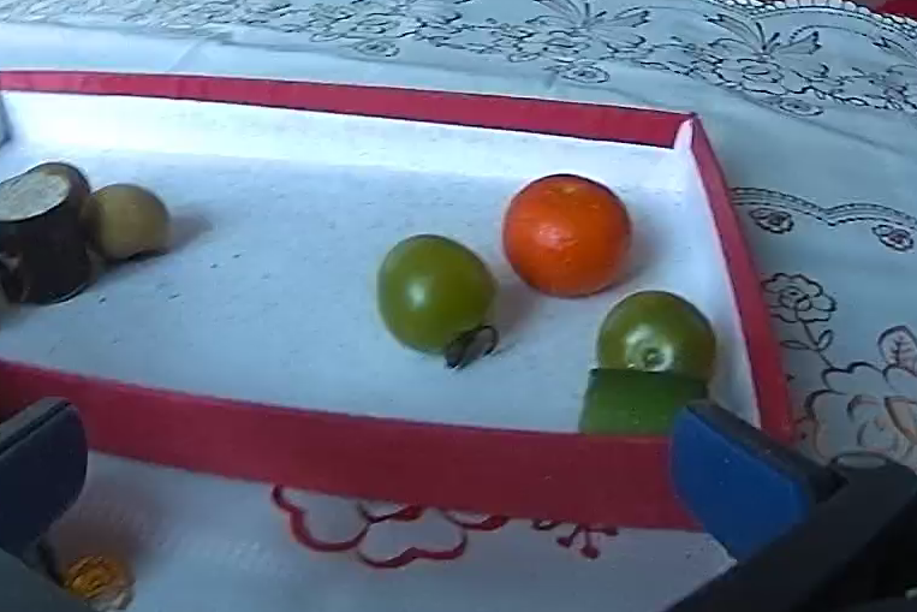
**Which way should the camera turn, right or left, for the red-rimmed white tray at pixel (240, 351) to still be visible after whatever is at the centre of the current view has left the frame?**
left

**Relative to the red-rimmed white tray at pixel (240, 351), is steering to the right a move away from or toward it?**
away from

